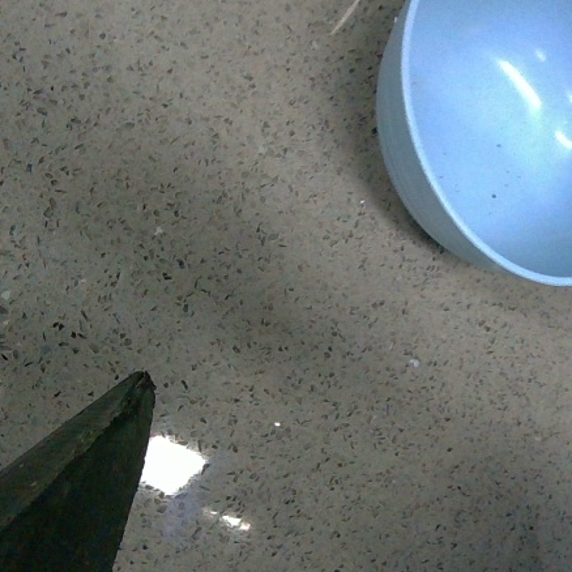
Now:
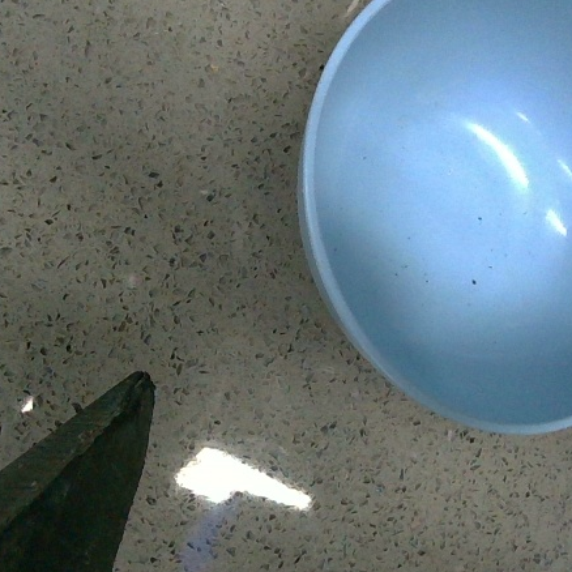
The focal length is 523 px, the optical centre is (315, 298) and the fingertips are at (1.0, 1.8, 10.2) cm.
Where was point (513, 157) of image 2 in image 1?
[531, 90]
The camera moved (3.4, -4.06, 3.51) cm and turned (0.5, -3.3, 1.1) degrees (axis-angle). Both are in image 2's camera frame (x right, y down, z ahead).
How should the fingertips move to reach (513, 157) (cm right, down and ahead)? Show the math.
Match in image 1: (531, 90)
Lens distortion: small
Corrected for the turn = (531, 90) rotated by (-0.5, 3.3, -1.1) degrees = (562, 85)
Disparity in y = 85 - 157 = -72 px
Pixels from centre = 85 - 298 = -213 px
Depth = (focal length * move down - pixels from centre * move ahead) / disparity = (523 * (-4.06) - (-213) * 3.51) / (-72) = (-2123.38 - (-747.63)) / (-72) = -1375.75 / (-72) = 19.1 cm
Right of the camera = (x - centre x) * depth / focal length = (513 - 315) * 19.1 / 523 = 7.2 cm
Down from the camera = (y - centre y) * depth / focal length = (157 - 298) * 19.1 / 523 = -5.1 cm
Offset = (right, down, depth) - fingertips = (7.2, -5.1, 19.1) - (1.0, 1.8, 10.2) = (6.2, -6.9, 8.9) cm
If I closed now, would that point be between the fingertips? no
